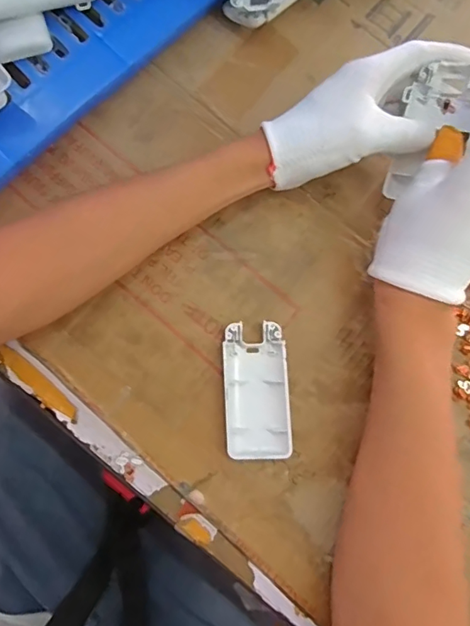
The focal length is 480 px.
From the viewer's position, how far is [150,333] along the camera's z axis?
36.0 cm

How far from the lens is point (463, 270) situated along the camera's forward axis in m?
0.321

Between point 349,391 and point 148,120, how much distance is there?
0.864 feet

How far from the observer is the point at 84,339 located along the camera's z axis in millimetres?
355

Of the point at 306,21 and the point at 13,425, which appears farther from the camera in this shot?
the point at 13,425

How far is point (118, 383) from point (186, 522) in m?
0.110

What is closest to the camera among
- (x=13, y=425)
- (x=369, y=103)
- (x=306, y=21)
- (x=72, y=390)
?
(x=369, y=103)

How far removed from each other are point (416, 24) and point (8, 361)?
1.443ft

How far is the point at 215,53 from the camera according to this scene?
377 millimetres

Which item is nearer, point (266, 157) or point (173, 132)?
point (266, 157)

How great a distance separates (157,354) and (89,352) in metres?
0.052

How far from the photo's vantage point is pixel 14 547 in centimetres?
42.0

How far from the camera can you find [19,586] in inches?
16.70

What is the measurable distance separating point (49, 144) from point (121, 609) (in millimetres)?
414

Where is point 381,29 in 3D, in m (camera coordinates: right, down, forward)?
(0.124, -0.245, 0.404)

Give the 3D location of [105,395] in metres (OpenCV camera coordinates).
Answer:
(-0.098, 0.060, 0.352)

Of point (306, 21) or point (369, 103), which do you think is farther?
point (306, 21)

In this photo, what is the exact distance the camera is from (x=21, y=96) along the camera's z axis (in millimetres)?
324

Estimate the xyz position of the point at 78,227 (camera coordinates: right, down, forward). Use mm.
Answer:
(-103, -57, 298)

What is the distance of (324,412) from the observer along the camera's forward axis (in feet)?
1.234

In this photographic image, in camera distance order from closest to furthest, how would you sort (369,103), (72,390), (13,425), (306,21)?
1. (369,103)
2. (72,390)
3. (306,21)
4. (13,425)

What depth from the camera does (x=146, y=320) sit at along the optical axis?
361 mm

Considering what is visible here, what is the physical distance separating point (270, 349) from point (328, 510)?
0.120m
